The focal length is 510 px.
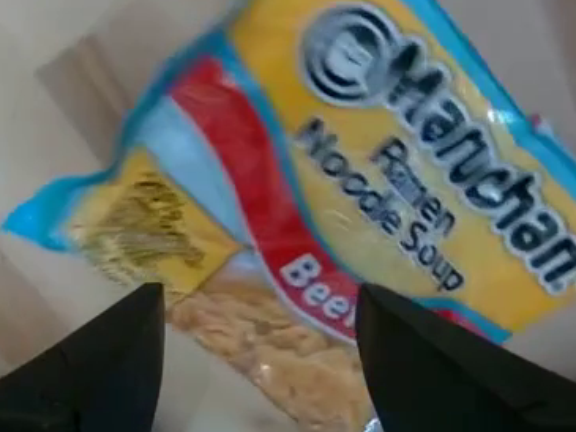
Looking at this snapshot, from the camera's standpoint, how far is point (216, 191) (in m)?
0.12

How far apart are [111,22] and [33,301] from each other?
0.11 m

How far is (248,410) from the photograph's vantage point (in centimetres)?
21.0

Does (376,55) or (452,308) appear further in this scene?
(452,308)

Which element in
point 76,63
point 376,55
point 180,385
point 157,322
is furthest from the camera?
point 180,385

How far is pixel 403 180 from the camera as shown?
0.13m

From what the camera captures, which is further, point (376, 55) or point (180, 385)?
point (180, 385)

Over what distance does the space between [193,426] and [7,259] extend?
0.10 meters

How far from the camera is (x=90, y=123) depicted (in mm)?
150

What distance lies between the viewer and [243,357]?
144 mm

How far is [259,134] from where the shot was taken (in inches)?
4.80

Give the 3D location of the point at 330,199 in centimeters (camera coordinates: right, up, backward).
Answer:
(1.0, 0.4, -13.0)

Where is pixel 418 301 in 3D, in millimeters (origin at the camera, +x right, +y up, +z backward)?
(35, -23, -143)

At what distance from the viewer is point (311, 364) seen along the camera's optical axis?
145 mm

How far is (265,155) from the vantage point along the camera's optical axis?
0.12 m

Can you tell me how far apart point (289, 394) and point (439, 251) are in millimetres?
59

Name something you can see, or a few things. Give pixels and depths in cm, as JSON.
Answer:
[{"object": "yellow packet", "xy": [400, 232], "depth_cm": 13.5}]

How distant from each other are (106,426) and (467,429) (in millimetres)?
48
